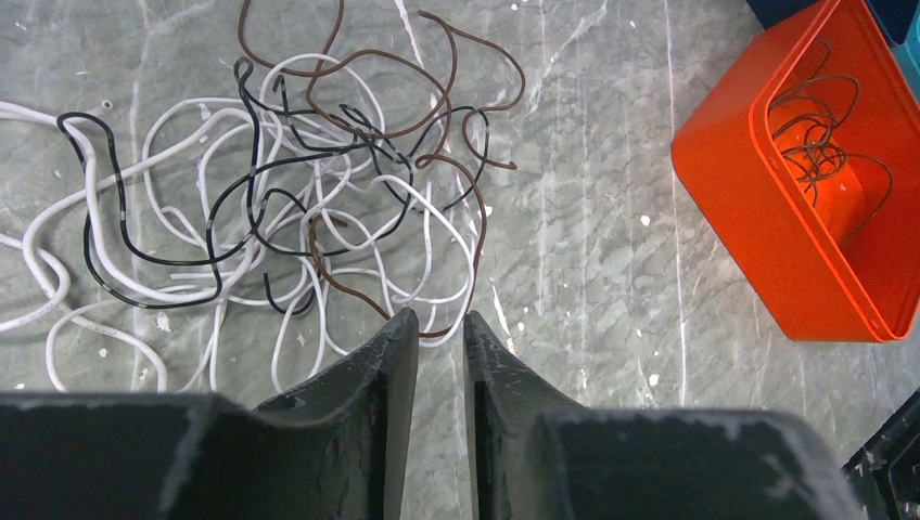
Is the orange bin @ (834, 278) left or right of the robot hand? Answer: Right
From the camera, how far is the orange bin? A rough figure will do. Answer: Around 28 cm
